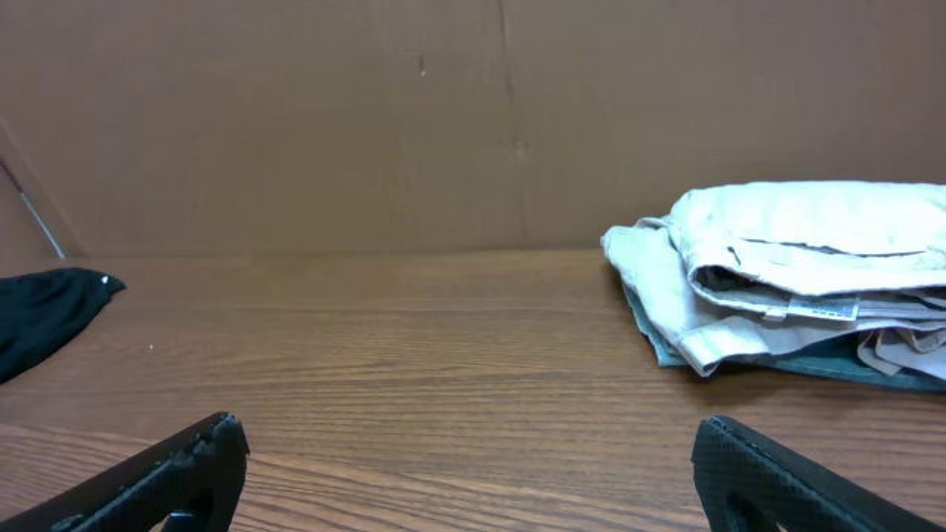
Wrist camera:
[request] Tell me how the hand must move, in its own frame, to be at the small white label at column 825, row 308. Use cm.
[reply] right 23 centimeters, then down 8 centimeters, then forward 20 centimeters
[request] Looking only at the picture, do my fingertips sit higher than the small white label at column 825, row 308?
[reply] no
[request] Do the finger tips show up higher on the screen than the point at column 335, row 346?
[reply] no
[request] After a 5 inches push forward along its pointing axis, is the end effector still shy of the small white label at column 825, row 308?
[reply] yes
